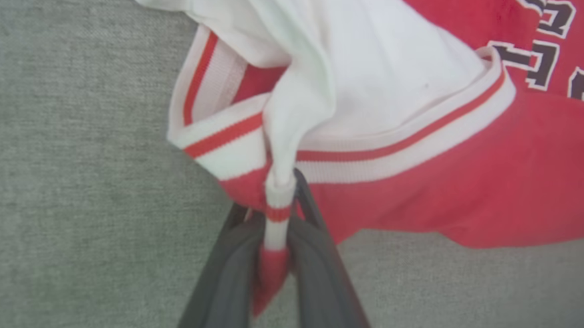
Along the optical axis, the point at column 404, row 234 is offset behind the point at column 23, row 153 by 0.052 m.
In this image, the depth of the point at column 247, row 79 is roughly 0.120 m.
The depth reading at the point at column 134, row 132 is 0.117 m.
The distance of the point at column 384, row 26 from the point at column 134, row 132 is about 0.093 m.
